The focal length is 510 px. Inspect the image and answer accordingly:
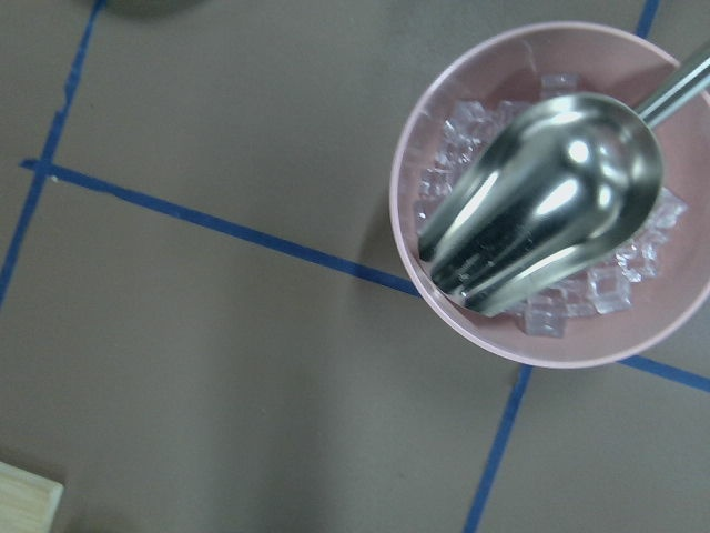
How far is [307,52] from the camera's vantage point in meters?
0.395

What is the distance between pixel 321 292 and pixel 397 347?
7.2cm

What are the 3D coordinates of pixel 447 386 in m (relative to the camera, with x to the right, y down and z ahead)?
(0.070, 0.094, 0.395)

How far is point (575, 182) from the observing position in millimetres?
299

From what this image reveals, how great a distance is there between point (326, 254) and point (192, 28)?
0.204 m

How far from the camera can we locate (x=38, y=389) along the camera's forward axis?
15.74 inches

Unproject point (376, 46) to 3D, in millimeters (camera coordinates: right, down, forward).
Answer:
(16, -168, 394)

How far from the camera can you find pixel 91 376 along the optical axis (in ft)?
1.310

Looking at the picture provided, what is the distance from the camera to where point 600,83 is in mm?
337

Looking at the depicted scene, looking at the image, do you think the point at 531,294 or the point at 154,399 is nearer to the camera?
the point at 531,294

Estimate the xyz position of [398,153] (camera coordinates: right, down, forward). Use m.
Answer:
(0.025, -0.065, 0.301)

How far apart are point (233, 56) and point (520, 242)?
10.15 inches

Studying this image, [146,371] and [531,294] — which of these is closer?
[531,294]

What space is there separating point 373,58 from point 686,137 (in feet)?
0.728

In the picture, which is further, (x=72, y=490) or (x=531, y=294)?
(x=72, y=490)

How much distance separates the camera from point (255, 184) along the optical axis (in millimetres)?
396

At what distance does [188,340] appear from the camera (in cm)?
39.8

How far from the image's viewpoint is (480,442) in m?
0.394

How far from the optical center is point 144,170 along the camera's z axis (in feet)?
1.305

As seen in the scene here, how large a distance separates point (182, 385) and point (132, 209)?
142mm

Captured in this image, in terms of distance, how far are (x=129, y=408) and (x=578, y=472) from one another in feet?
1.150
